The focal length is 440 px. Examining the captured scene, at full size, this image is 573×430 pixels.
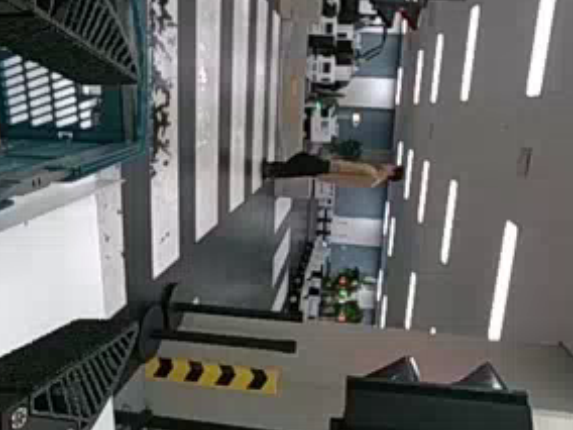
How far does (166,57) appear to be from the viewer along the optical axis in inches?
100.44

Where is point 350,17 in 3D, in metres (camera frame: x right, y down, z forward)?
(1.366, -4.249, 9.204)

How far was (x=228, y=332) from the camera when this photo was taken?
319.4cm

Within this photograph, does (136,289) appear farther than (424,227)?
No

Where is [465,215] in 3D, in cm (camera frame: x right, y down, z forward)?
(233.0, -0.1, 563.8)

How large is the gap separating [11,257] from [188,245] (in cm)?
276.9

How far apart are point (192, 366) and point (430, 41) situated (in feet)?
27.280

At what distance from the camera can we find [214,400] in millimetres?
2606

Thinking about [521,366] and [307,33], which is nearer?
[521,366]

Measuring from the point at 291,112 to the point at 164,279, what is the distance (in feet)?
15.929

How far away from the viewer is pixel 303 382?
8.318 ft

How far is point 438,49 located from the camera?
792.5cm

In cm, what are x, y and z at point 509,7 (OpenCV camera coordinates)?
(237.9, -222.1, 450.4)

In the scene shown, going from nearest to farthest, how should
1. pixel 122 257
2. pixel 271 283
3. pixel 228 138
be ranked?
pixel 122 257, pixel 228 138, pixel 271 283

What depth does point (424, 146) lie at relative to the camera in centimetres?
881.8

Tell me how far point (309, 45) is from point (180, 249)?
6764 millimetres

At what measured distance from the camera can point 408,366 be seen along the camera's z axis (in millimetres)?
1930

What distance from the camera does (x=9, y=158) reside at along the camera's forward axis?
1.176 feet

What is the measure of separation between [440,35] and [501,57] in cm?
374.3

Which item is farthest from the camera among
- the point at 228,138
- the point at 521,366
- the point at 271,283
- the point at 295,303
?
the point at 295,303

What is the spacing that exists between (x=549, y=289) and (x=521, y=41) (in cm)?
246.4

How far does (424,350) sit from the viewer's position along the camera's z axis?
2.923 meters

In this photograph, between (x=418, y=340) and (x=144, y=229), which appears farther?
(x=418, y=340)
